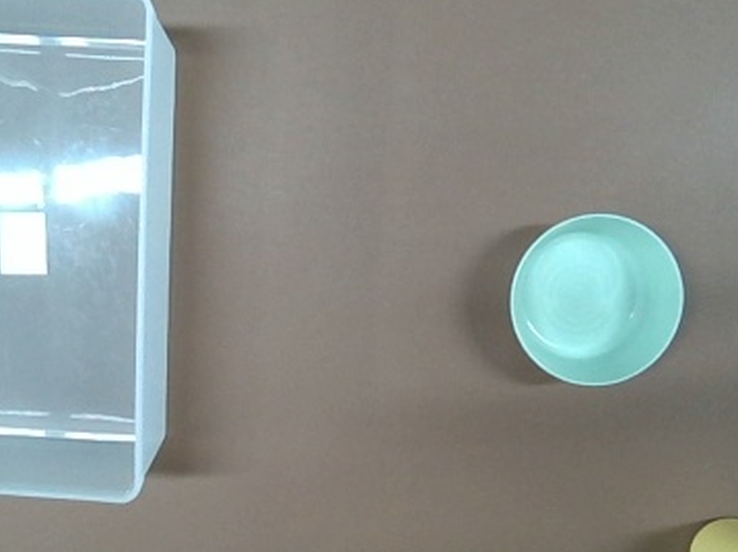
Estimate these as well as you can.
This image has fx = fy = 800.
Q1. I need the width of the pale mint-green bowl. (Unit: mm)
A1. 119

